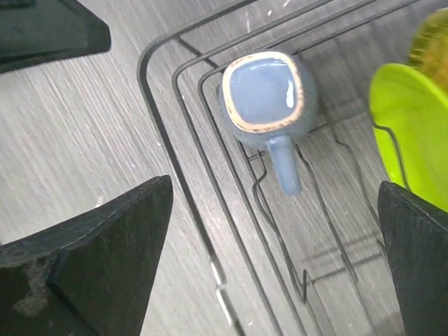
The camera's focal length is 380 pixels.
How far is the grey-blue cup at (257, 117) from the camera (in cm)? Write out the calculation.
Real span ~ 5.2 cm
Opposite edges: (221, 109), (311, 129)
Span in pixels = sqrt((311 - 221)**2 + (129 - 109)**2) = 92 px
Depth = focal length * real span / span in pixels = 380 * 5.2 / 92 = 21.5 cm
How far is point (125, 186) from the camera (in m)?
0.333
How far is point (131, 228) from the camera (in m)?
0.110
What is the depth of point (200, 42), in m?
0.321
